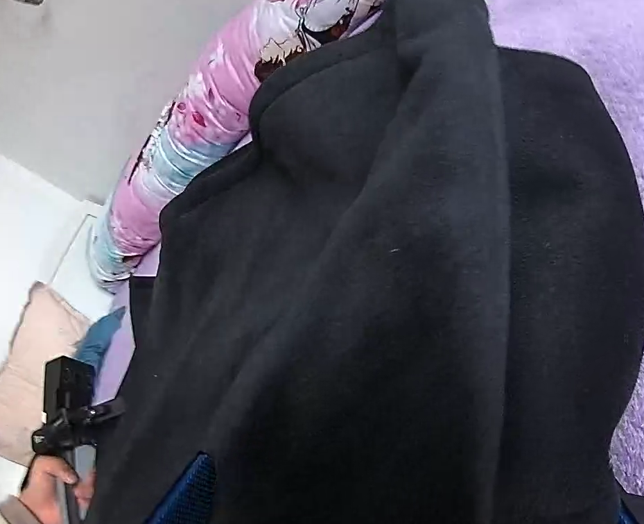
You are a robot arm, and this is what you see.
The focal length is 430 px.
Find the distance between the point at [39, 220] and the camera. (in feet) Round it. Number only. 6
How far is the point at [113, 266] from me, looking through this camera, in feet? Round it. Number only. 5
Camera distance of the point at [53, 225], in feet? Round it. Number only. 6
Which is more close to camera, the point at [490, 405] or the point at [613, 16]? point at [490, 405]
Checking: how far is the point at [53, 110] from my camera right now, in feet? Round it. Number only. 5
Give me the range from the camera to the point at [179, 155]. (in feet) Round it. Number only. 3
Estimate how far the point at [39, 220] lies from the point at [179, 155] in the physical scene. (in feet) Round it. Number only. 4
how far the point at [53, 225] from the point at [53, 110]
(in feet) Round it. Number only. 2
